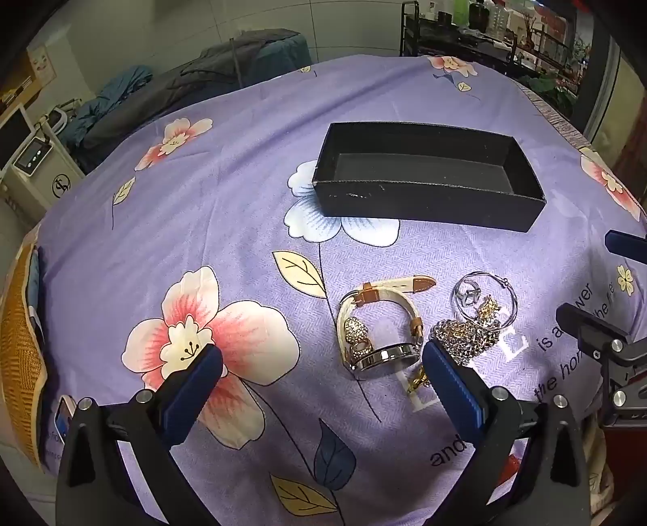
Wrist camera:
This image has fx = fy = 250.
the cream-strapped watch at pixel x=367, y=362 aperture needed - 2.1 inches
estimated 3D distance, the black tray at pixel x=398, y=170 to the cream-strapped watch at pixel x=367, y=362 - 7.4 inches
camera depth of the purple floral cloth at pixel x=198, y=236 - 9.1 inches
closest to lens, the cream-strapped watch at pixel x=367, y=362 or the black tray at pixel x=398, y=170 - the cream-strapped watch
